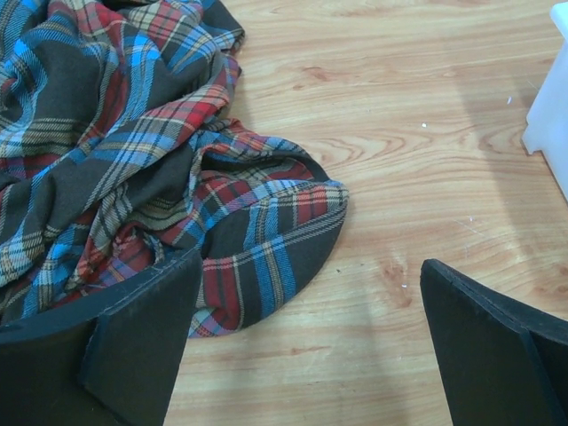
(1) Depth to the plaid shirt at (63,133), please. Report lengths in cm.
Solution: 22.2 cm from the camera.
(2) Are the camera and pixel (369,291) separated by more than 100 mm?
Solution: yep
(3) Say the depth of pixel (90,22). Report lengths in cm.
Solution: Estimated at 26.1 cm.
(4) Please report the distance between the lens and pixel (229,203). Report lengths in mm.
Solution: Roughly 228 mm from the viewpoint.
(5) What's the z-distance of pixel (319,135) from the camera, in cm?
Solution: Close to 27.5 cm.
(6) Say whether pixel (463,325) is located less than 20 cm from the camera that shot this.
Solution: yep
